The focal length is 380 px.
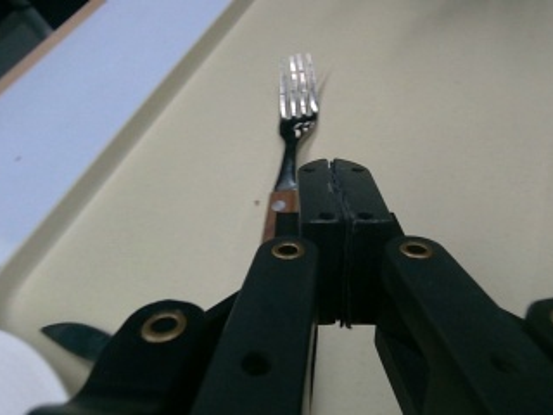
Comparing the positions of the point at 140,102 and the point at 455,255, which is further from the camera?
the point at 140,102

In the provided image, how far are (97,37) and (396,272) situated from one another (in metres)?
0.436

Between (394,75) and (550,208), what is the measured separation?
118 mm

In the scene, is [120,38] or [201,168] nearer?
[201,168]

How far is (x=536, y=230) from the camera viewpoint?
0.140 m

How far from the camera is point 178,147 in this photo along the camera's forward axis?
0.244 metres

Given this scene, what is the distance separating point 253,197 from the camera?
0.651 ft

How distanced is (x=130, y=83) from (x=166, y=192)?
0.485 ft

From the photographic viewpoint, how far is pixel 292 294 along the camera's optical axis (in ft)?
0.210

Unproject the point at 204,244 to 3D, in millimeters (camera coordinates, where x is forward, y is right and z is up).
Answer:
(190, -35, -19)

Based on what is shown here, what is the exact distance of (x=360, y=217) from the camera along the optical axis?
82mm

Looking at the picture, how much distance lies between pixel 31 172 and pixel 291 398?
30.7 centimetres

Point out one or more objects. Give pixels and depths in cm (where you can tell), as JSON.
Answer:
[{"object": "handle", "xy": [284, 201]}, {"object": "tines", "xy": [299, 82], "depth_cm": 24.5}]

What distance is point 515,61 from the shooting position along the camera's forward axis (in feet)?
0.640

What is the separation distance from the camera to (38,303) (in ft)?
0.665

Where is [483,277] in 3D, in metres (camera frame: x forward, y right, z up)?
(0.137, 0.079, -0.027)

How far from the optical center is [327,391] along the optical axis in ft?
0.433

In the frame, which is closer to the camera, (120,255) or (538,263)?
(538,263)
